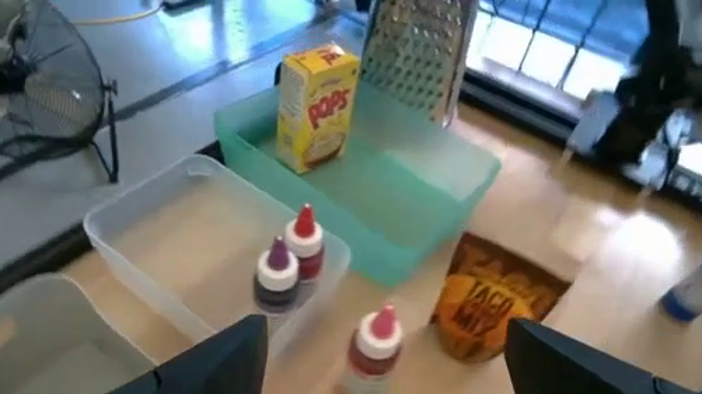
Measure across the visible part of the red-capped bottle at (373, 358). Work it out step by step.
Physical span: about 3.2 cm
Edge pixels: (348, 350), (394, 365)
Span in pixels = sqrt((394 - 348)^2 + (365 - 350)^2) = 48 px
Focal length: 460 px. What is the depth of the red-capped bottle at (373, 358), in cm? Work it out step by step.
Depth = focal length * physical span / span in pixels = 460 * 3.2 / 48 = 30.7 cm
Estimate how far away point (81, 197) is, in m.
1.553
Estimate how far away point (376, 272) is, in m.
0.421
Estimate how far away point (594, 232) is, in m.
0.523
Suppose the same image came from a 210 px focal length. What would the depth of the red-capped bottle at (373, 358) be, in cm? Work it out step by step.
Depth = focal length * physical span / span in pixels = 210 * 3.2 / 48 = 14.0 cm
